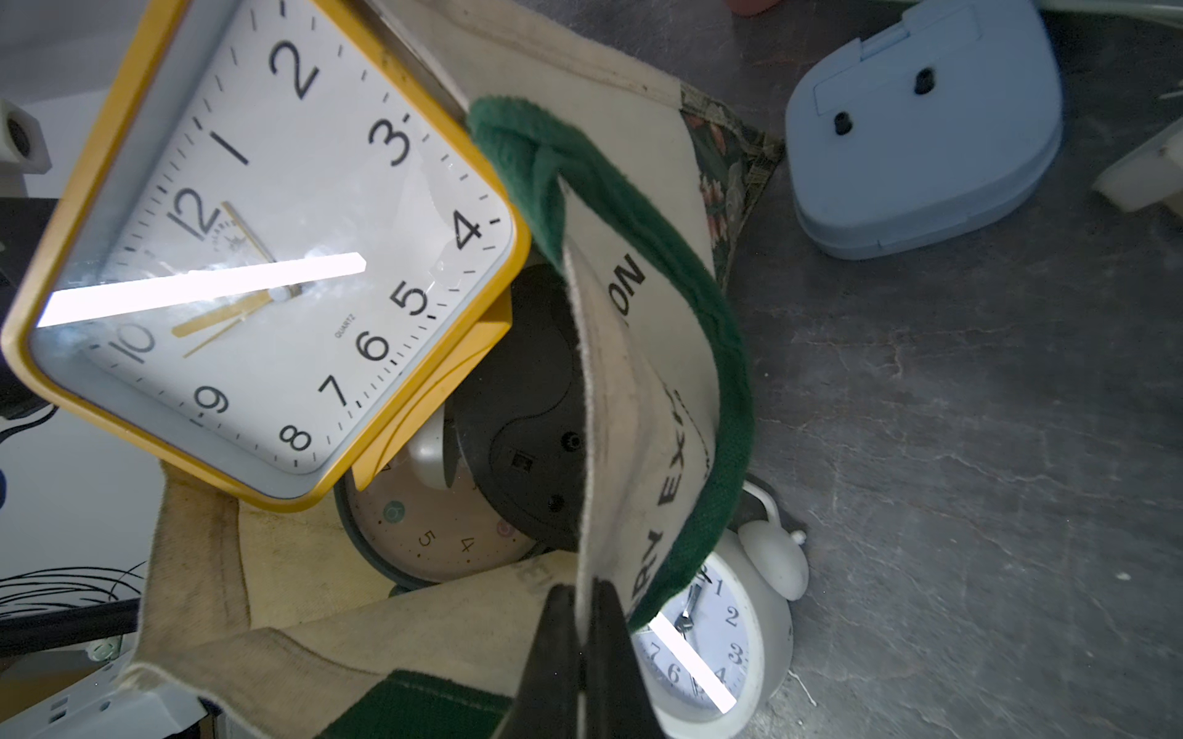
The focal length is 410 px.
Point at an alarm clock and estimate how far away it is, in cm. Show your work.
Position in the image: (285, 242)
Endpoints: (189, 471), (383, 45)
Span in the image = sqrt((383 - 189)**2 + (471 - 45)**2) = 468 px
Real span ~ 15.0 cm
Distance from the camera = focal length * real span / span in the image = 410 * 15.0 / 468 = 13.1 cm
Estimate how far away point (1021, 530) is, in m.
0.160
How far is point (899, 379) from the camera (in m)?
0.192
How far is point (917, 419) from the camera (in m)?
0.186
